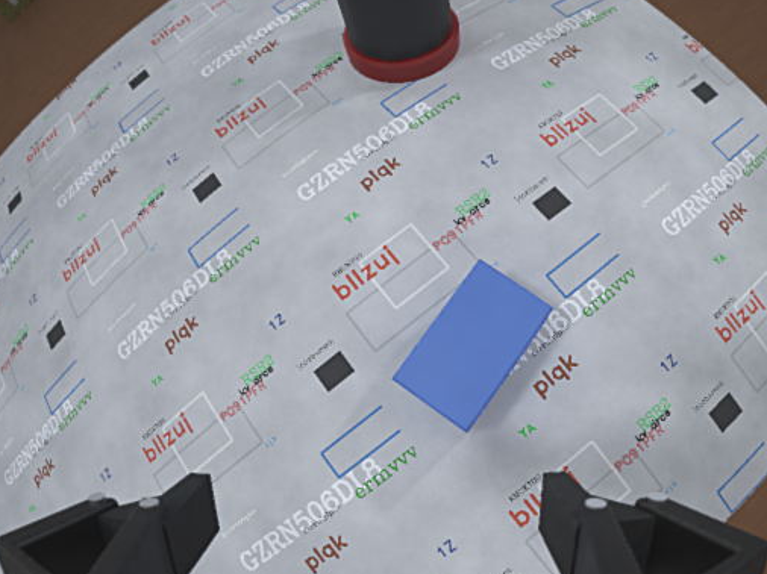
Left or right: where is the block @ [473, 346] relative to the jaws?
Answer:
right
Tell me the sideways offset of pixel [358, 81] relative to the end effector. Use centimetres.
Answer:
left by 2.9 cm
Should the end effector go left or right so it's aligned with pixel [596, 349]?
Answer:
right
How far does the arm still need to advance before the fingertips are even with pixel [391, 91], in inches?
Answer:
9.7 in
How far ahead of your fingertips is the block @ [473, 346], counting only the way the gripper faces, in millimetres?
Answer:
130 mm
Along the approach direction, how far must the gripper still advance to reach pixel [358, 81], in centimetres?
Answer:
25.3 cm
